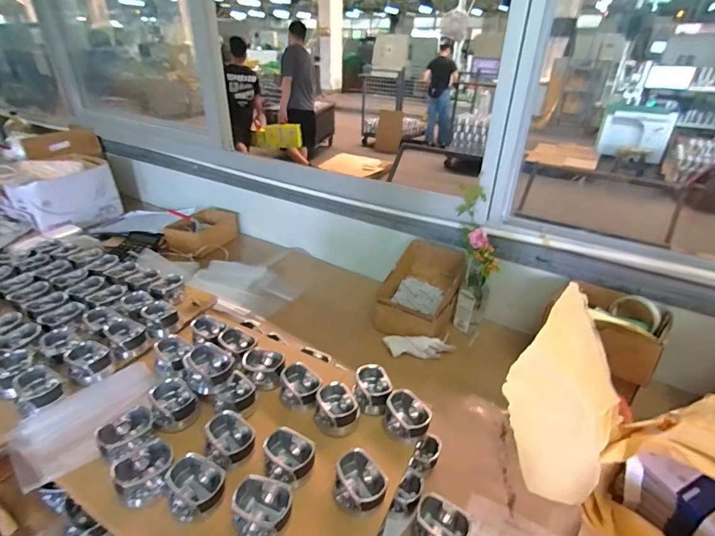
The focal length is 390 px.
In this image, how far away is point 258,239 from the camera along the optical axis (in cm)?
137.2

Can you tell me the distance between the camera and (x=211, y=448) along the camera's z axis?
1.943 feet

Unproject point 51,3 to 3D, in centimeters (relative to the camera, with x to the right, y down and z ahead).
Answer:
(-119.8, -103.7, 153.3)

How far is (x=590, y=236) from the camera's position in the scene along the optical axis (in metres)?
0.81

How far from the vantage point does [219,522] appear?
1.720 ft

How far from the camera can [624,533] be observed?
0.53m

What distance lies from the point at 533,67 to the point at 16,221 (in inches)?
58.52

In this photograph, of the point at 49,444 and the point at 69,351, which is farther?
the point at 69,351

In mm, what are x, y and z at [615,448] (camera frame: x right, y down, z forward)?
(326, 227, 493)

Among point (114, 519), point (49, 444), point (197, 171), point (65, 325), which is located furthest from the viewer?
point (197, 171)

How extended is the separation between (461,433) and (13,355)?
0.81 metres

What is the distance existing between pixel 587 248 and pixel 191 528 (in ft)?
2.78

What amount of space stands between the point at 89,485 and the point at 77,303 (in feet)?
1.41

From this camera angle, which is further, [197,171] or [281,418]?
[197,171]

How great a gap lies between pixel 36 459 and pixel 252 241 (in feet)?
2.91

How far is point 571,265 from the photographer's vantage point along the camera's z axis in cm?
84.2

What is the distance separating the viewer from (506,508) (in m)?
0.61

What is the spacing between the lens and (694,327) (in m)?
0.82

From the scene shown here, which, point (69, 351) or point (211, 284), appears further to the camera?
point (211, 284)

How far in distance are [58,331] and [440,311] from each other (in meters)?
0.76

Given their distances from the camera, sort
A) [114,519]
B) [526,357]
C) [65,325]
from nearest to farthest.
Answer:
[526,357] → [114,519] → [65,325]

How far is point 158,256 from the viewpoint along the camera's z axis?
1.18 metres

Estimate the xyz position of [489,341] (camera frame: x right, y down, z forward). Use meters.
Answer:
(0.314, 0.176, 0.932)
